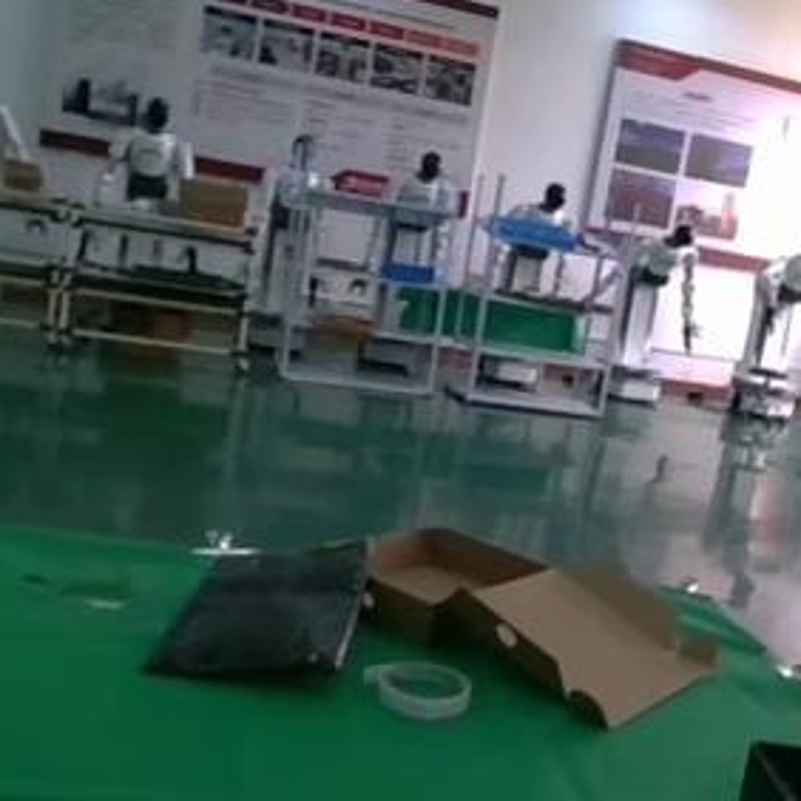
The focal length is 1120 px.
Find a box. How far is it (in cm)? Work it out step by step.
Position in the image: (211, 203)
Edge pixels: (181, 197), (249, 208)
Size in pixels = √((249 - 181)² + (208 - 197)²) = 69 px
Actual size ≈ 42.2 cm
Depth = focal length × actual size / size in pixels = 1120 × 42.2 / 69 = 685.0 cm
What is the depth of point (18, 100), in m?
7.286
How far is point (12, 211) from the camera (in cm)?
649.0
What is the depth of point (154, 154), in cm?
704.4
